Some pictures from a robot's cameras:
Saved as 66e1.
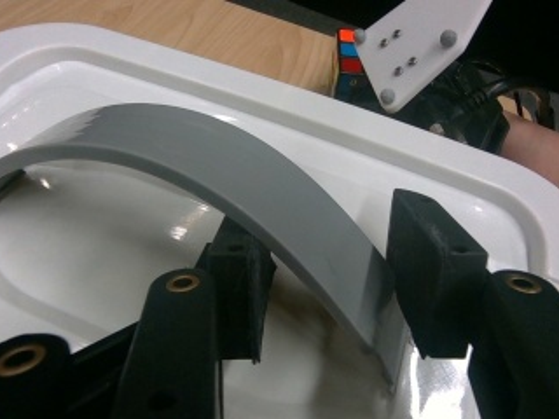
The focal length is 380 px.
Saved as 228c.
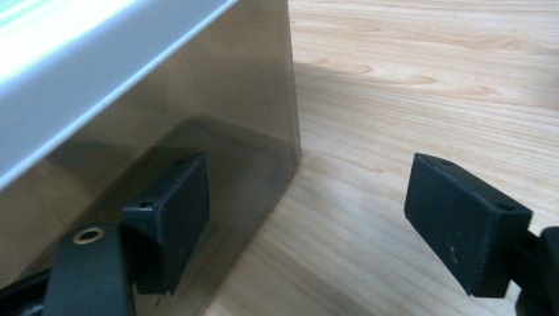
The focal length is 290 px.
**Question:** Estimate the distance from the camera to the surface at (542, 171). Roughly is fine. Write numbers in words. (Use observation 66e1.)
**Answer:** Two hundred thirty-one millimetres.

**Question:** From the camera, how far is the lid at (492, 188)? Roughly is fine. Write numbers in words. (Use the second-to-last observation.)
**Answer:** One hundred forty-one millimetres.

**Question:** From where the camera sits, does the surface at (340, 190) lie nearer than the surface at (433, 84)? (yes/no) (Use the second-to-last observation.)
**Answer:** Yes.

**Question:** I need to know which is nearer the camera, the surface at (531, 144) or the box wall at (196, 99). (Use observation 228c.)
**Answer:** The box wall at (196, 99).

